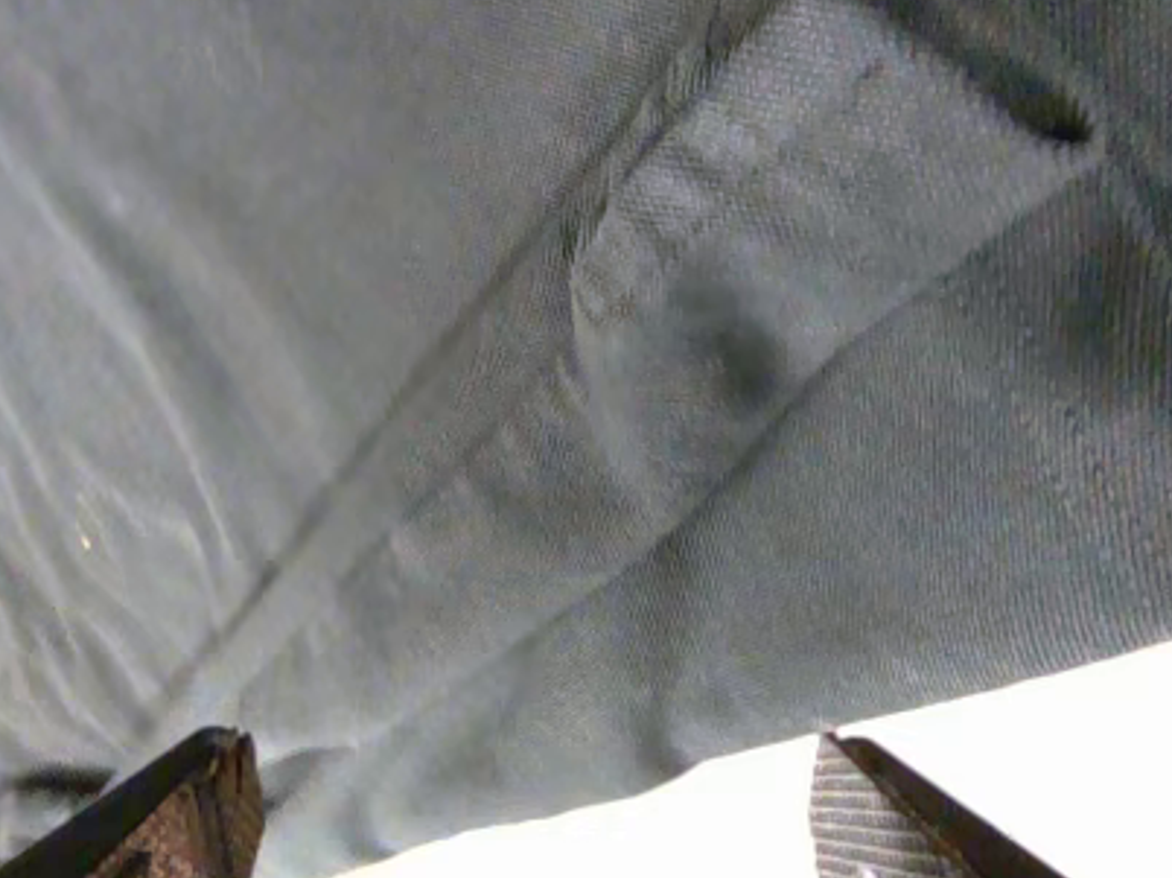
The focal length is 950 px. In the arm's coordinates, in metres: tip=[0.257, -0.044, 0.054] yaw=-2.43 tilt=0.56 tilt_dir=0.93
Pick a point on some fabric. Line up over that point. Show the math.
Fabric: pixel (526, 354)
Spot straight below the gripper: (767, 465)
Error right in the image ~ -0.044 m
Error up in the image ~ 0.007 m
Image right, in the arm's axes = (cos(yaw), sin(yaw)) = (cos(-2.43), sin(-2.43)) = (-0.757, -0.653)
Image up, in the arm's axes = (-sin(yaw), cos(yaw)) = (0.653, -0.757)
Move = error right * image right + error up * image up = -0.044 * (-0.757, -0.653) + 0.007 * (0.653, -0.757) = (0.038, 0.023) m
Target = tip + move = (0.257, -0.044) + (0.038, 0.023) = (0.295, -0.021) m
Distance to move = sqrt(0.038**2 + 0.023**2) = 0.044 m
Lined up before the move (within 0.02 m)? 0.044 >= 0.02, so no
